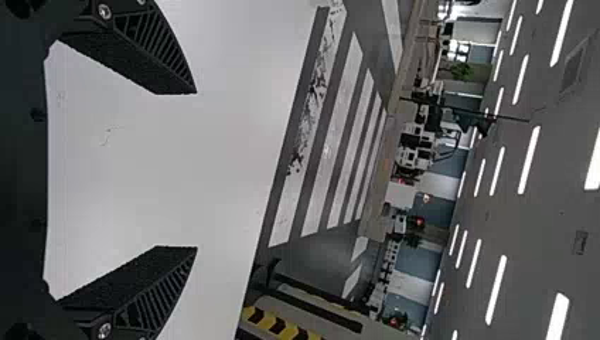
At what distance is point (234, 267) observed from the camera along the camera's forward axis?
23.44 inches

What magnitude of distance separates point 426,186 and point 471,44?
654.6cm

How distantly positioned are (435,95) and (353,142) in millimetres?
5434

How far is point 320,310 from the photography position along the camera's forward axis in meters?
2.203

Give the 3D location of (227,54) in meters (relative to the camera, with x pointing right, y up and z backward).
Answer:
(-0.112, 0.165, -0.443)

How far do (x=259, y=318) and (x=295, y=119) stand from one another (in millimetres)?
1571

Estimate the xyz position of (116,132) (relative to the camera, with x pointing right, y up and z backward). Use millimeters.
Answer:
(-196, 38, -318)

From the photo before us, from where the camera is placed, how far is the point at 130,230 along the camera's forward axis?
36.1 centimetres

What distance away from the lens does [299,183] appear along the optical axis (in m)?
2.839

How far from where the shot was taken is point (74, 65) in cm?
26.9

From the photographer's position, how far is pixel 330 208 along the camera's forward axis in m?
4.057

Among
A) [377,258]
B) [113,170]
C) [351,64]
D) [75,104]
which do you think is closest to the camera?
[75,104]

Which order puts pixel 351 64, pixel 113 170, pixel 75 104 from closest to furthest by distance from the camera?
pixel 75 104 → pixel 113 170 → pixel 351 64

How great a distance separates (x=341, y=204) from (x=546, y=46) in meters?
5.614

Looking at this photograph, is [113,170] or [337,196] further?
[337,196]

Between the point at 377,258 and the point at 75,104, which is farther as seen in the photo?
the point at 377,258

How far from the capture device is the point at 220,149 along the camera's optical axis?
1.569ft

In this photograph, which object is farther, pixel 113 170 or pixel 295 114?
pixel 295 114

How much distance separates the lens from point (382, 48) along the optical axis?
4.626 m

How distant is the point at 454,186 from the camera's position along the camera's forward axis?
13.831m

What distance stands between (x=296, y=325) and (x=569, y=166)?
4004mm

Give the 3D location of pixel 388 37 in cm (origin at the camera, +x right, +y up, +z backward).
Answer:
(130.6, 205.1, -478.7)

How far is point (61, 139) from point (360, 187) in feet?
17.890
